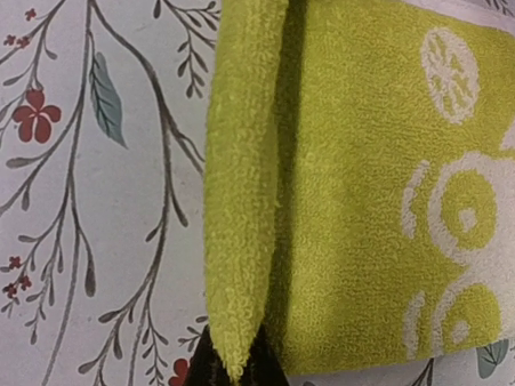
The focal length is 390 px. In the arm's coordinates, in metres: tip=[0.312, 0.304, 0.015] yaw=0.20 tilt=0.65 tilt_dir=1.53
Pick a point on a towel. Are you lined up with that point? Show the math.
Towel: pixel (400, 150)
Where the gripper would land if lowered straight down: (229, 328)
Error right in the image ≈ 0.052 m
Error up in the image ≈ 0.050 m
Image right, in the arm's axes = (cos(yaw), sin(yaw)) = (cos(0.20), sin(0.20)) = (0.980, 0.199)
Image up, in the arm's axes = (-sin(yaw), cos(yaw)) = (-0.199, 0.980)
Move = error right × image right + error up × image up = 0.052 × (0.980, 0.199) + 0.050 × (-0.199, 0.980) = (0.041, 0.059) m
Goal = tip + move = (0.312, 0.304) + (0.041, 0.059) = (0.353, 0.363) m
Distance to move = √(0.041² + 0.059²) = 0.072 m
Lined up (within 0.02 m)? 0.072 ≥ 0.02, so no
